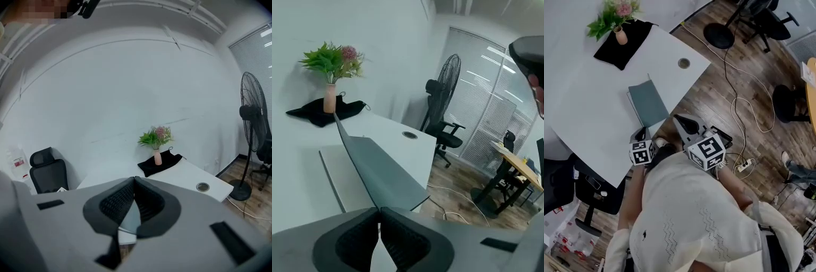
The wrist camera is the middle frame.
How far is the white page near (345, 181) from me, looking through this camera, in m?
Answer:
0.161m
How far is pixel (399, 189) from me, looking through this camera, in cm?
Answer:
17.2cm
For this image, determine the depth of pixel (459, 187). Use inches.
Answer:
59.6in
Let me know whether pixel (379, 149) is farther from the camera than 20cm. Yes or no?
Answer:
yes
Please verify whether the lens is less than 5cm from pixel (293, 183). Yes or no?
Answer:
no
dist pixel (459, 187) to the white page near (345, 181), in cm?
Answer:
171.3cm
